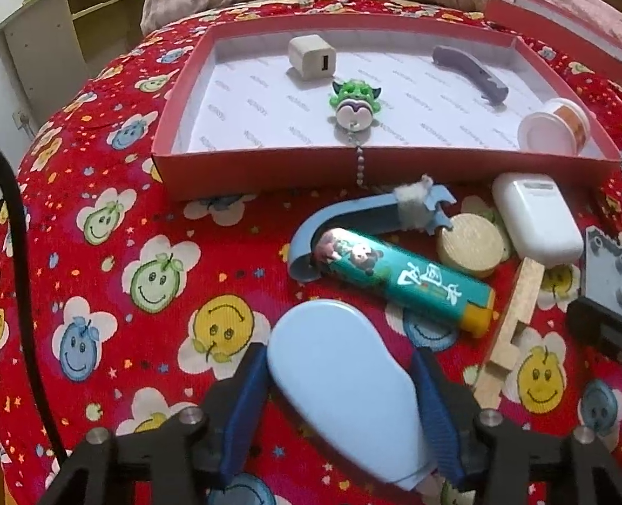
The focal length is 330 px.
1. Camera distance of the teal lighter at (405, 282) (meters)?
0.126m.
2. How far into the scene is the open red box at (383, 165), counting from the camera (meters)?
0.144m.
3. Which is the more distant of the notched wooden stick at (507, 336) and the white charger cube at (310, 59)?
The white charger cube.
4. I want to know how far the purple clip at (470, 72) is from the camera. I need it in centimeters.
21.8cm.
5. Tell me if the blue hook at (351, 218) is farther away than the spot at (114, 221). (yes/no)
No.
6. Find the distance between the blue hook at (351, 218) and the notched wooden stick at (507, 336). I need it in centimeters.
8.1cm.
